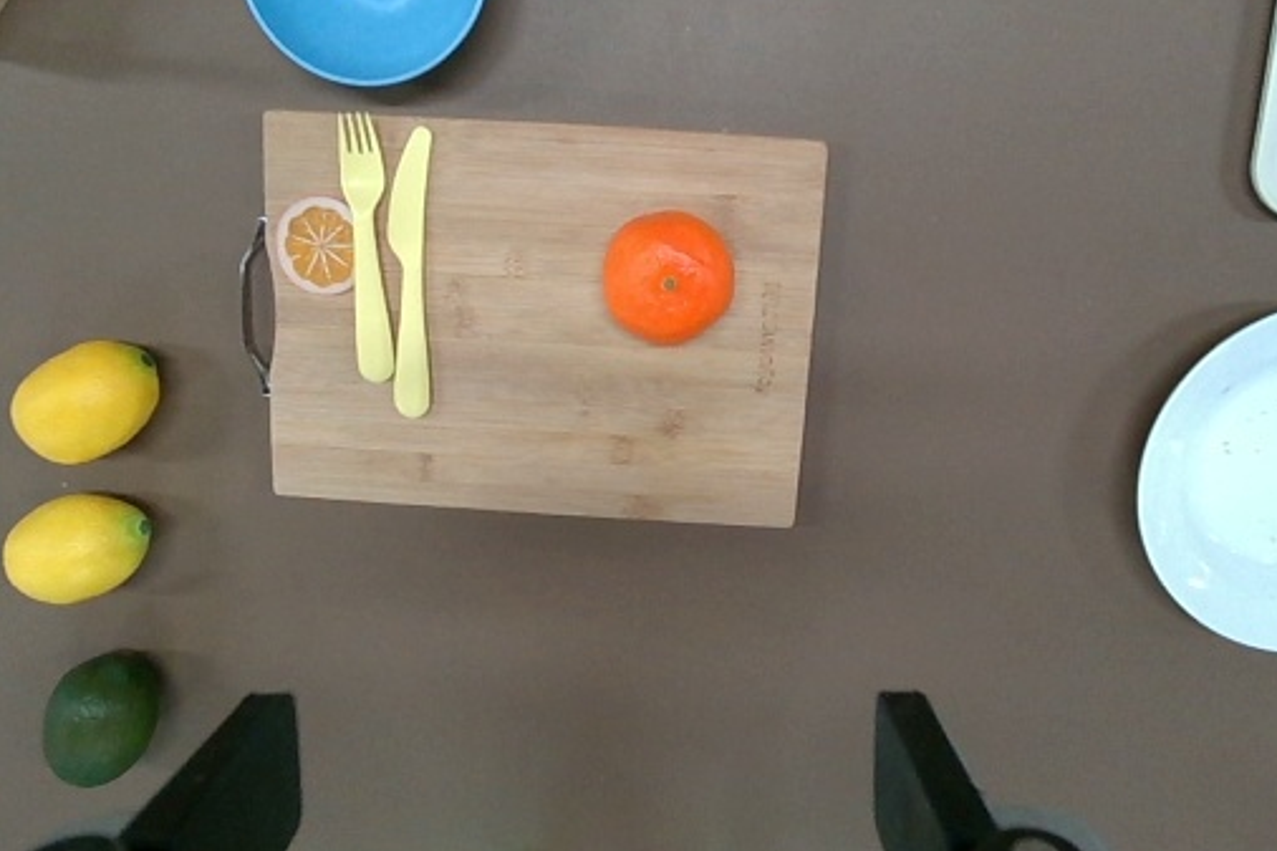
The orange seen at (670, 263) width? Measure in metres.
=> That'd be about 0.070 m.
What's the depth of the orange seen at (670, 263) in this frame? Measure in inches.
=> 20.7 in, roughly.
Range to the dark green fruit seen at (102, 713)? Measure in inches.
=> About 23.9 in from the camera.
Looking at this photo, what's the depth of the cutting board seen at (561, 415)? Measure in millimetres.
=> I'd say 605 mm.
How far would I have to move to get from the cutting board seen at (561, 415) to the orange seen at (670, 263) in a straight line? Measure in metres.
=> Around 0.135 m, point to point.
